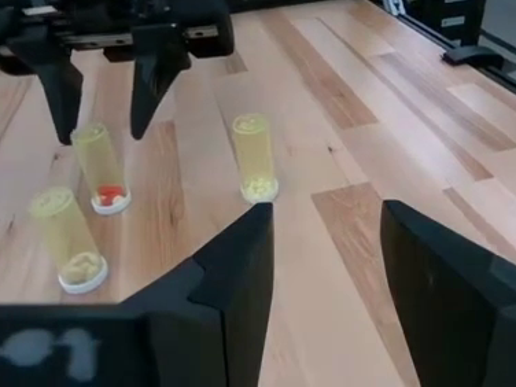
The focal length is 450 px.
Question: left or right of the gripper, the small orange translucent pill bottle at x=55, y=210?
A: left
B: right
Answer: A

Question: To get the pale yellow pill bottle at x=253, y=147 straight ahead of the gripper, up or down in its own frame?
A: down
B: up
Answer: A

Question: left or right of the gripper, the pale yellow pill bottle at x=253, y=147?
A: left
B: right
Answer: A

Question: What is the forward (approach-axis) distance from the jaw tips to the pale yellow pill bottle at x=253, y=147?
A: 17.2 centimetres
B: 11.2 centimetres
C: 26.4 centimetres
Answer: A

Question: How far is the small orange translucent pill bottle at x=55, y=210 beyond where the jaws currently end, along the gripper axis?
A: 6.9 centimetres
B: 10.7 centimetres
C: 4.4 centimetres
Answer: B

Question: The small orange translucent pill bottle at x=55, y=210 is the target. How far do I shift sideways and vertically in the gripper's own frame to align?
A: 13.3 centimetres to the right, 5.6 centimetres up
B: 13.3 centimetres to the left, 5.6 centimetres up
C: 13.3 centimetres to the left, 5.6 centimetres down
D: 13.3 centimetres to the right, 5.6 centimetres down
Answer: C

